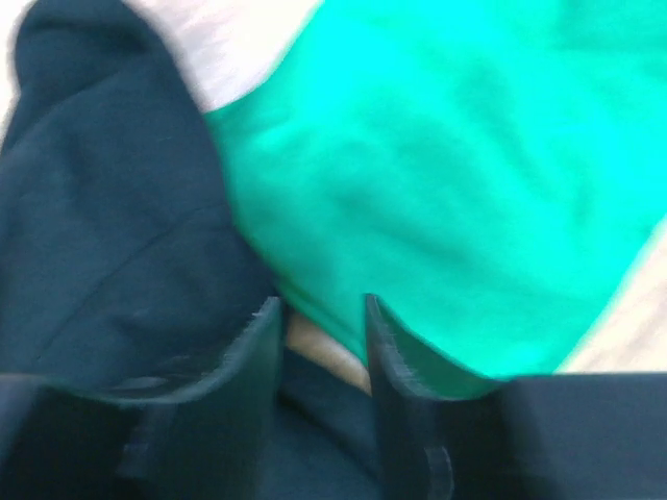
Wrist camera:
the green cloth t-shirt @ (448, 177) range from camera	18 cm
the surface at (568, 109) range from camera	19 cm
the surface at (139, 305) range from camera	17 cm
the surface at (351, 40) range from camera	17 cm
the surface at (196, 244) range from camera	17 cm
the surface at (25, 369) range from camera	16 cm
